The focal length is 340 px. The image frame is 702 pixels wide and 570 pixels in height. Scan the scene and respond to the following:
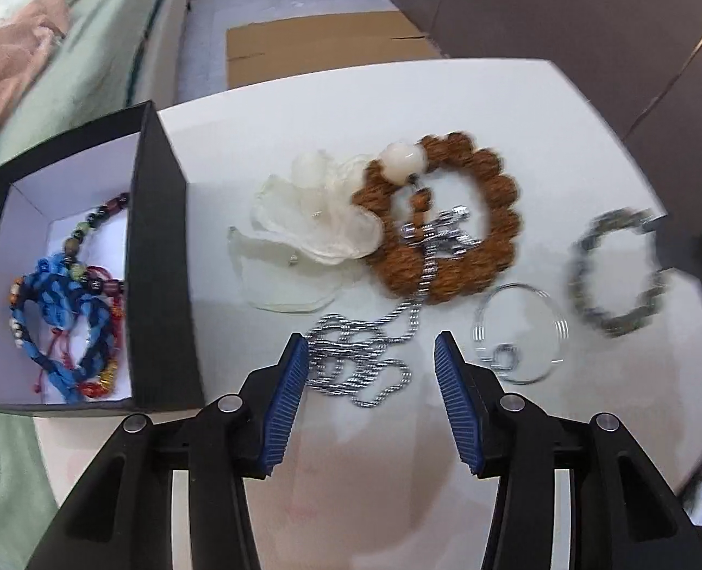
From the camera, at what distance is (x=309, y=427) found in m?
0.127

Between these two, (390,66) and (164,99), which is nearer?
(390,66)

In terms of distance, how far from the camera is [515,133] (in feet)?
0.614

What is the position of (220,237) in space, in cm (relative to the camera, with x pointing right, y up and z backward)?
(-6.3, 2.2, -15.0)

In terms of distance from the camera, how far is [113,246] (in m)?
0.141

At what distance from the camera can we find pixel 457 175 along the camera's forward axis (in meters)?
0.170

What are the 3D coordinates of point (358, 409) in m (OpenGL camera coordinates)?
(0.003, -0.051, -0.131)

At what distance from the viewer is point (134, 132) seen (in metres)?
0.112

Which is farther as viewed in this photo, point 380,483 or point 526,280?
point 526,280

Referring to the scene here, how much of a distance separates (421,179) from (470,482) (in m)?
0.151

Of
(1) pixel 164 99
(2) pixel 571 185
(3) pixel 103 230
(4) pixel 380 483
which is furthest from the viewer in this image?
(1) pixel 164 99

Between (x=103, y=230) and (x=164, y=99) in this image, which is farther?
(x=164, y=99)

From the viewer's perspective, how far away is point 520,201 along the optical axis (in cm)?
16.9

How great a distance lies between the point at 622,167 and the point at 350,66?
0.879m

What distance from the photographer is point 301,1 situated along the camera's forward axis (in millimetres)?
983

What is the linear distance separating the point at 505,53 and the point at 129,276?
927 millimetres

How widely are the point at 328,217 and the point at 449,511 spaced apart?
5.52 inches

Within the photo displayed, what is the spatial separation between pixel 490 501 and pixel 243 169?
0.203 metres

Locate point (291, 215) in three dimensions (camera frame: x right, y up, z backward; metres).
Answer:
(-0.027, 0.031, -0.146)

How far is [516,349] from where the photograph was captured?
0.142 meters

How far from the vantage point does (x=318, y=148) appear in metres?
0.171

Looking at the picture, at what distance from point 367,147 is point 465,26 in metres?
0.923

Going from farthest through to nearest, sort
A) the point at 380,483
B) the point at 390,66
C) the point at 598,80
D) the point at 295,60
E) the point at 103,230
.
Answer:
the point at 295,60 → the point at 598,80 → the point at 390,66 → the point at 103,230 → the point at 380,483
